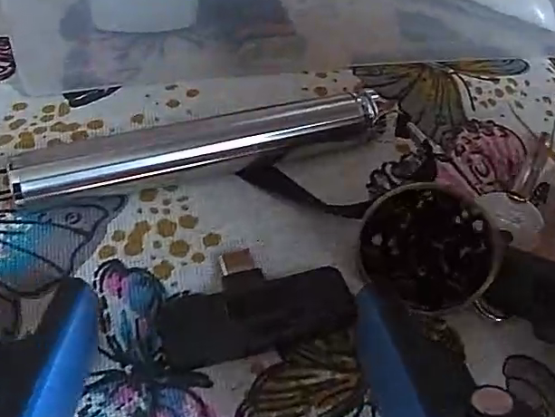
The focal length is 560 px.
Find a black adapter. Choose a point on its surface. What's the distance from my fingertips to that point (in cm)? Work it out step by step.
Where the fingertips would meet: at (226, 296), depth ≈ 13.1 cm
Black adapter: at (261, 315), depth ≈ 12.0 cm
Ahead = object depth - fingertip depth = 12.0 - 13.1 = -1.1 cm
Right of the fingertips ≈ 0.8 cm
Down from the fingertips ≈ 0.2 cm
Straight-line distance = √(ahead² + right² + down²) = √((-1.1)² + 0.8² + 0.2²) = 1.4 cm
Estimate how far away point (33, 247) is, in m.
0.129
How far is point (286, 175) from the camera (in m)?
0.150
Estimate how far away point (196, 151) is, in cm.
14.3
